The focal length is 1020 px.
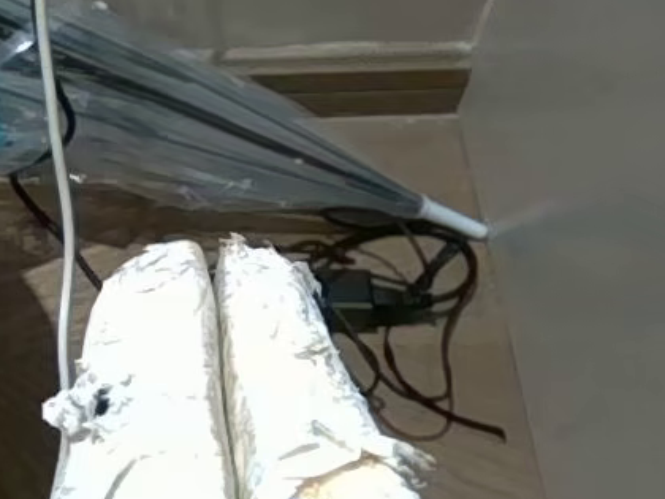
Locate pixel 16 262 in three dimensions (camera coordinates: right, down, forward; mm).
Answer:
(-260, 9, 818)

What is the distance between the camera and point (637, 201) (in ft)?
2.030

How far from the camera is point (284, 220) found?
0.862 metres

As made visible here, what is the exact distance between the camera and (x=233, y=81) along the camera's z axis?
2.679 feet

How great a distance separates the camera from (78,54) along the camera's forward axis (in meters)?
0.748

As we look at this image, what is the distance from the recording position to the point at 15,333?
78.1 cm

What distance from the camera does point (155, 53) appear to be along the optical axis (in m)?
0.783

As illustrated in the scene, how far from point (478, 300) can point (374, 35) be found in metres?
0.232

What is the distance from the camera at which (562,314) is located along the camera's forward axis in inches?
28.44

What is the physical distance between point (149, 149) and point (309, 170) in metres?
0.130

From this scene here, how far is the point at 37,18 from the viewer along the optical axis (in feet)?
2.152

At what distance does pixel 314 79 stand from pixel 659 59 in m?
0.357

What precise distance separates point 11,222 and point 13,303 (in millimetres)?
82

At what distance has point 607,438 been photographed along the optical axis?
25.89 inches

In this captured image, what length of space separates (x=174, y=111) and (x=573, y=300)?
0.318m

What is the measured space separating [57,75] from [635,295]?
1.384ft

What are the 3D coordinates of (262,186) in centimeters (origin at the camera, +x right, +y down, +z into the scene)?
(-5.9, -5.0, 83.6)

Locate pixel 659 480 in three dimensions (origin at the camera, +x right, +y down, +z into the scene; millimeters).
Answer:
(174, 127, 592)
